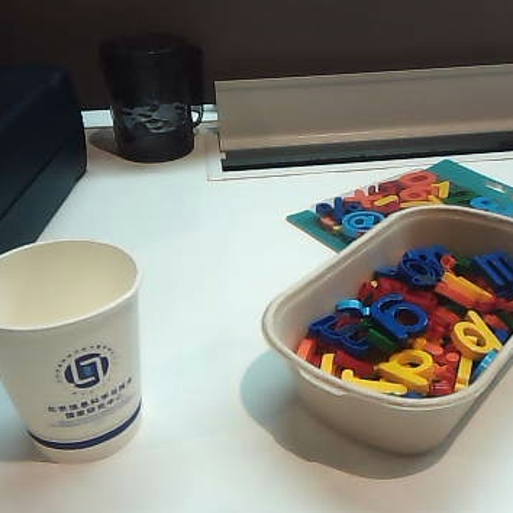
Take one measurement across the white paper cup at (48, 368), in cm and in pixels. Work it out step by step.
Real span ≈ 10.1 cm
Endpoints: (47, 242), (50, 458)
Span in the image = √((50 − 47)² + (458 − 242)²) = 216 px
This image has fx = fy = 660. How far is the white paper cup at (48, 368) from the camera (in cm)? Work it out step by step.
Depth = focal length × real span / span in the image = 660 × 10.1 / 216 = 30.9 cm
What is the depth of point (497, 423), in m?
0.324
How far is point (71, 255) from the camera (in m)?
0.313
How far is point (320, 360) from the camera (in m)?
0.333
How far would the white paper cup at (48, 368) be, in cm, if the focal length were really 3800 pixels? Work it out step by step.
Depth = focal length × real span / span in the image = 3800 × 10.1 / 216 = 177.7 cm
